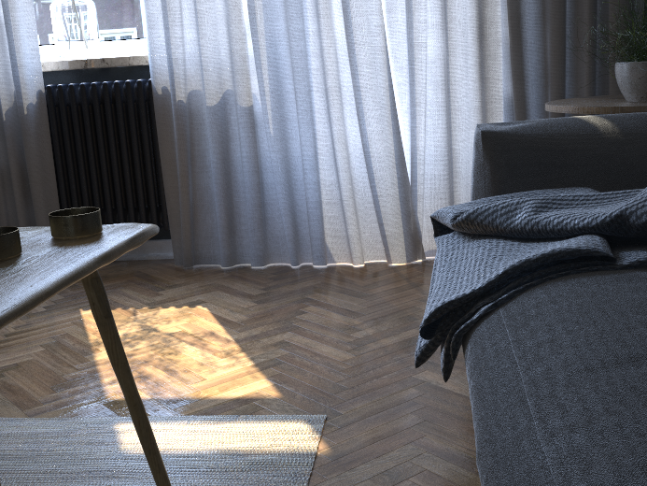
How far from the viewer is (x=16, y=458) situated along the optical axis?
172cm

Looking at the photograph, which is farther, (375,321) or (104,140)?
(104,140)

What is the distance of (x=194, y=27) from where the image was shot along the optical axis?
10.3 ft

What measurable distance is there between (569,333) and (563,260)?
29 cm

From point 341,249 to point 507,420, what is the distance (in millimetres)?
2242

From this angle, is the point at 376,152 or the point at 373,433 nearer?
the point at 373,433

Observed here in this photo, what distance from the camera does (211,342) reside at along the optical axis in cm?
238

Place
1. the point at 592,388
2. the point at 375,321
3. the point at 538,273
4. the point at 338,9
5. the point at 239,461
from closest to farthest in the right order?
the point at 592,388, the point at 538,273, the point at 239,461, the point at 375,321, the point at 338,9

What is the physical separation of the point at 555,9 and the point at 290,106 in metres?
1.01

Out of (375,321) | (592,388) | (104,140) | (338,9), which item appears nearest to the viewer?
(592,388)

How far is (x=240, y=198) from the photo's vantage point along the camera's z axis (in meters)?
3.24

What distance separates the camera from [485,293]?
1.38 m

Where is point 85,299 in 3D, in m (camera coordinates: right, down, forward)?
(-0.84, 0.20, 2.94)

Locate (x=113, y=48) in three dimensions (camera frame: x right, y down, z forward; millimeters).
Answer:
(-894, -829, 3544)

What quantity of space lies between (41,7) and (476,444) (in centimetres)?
316

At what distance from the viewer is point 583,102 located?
2.38 m

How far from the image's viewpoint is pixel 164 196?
3.30 m

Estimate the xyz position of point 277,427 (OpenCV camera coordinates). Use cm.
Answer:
(-10, 40, 179)

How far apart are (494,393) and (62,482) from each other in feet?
3.09

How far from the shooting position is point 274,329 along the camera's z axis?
2466 millimetres

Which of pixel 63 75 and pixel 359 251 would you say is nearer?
pixel 359 251

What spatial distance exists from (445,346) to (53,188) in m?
2.37

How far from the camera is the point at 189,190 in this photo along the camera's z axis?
127 inches
